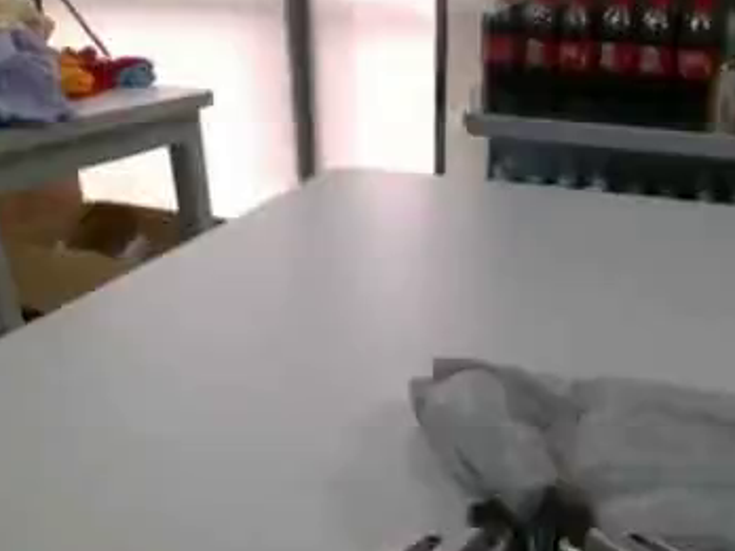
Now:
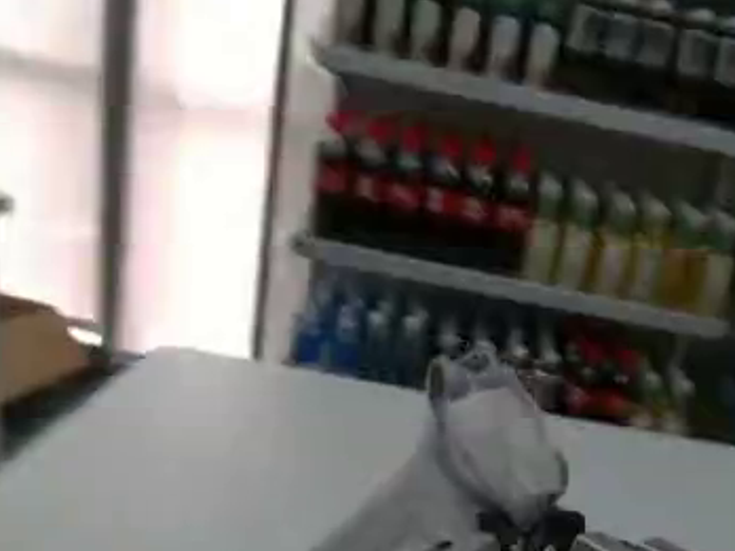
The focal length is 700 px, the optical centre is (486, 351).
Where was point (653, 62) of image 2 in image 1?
out of view
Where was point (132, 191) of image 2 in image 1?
[320, 108]
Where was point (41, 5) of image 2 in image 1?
out of view
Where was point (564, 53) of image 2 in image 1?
out of view
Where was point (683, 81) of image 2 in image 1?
out of view
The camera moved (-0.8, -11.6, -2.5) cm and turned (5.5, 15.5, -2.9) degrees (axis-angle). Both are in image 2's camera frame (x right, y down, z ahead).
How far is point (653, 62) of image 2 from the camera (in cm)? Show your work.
Same point in image 1: out of view, so can't triangulate
Estimated depth ~ 130.8 cm
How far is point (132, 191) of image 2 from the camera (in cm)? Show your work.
Same point in image 1: (320, 108)
Lens distortion: small
With the camera's turn undone = (320, 108) rotated by (-5.5, -15.5, 2.9) degrees = (122, 147)
Disparity in y = 147 - 191 = -44 px
Pixels from centre = 147 - 351 = -204 px
Depth = (focal length * move down - pixels from centre * move ahead) / disparity = (700 * (-11.6) - (-204) * (-2.5)) / (-44) = (-8120 - 510) / (-44) = -8630 / (-44) = 196.1 cm
